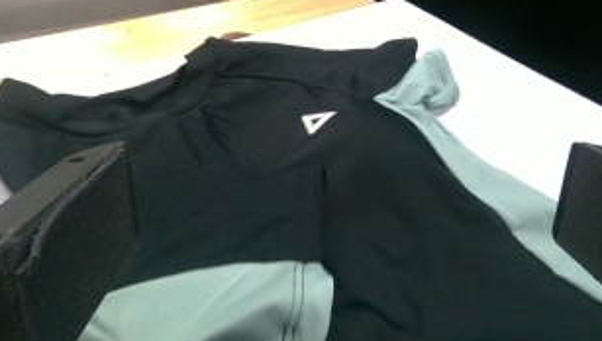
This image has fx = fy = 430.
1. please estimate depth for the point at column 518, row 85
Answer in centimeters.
about 44.4 cm
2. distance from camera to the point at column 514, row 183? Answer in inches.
about 10.7 in
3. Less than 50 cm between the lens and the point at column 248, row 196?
yes
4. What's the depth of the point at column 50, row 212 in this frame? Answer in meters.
about 0.065 m
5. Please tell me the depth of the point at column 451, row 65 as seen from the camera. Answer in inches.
about 17.5 in
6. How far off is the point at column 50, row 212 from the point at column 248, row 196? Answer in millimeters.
about 150 mm
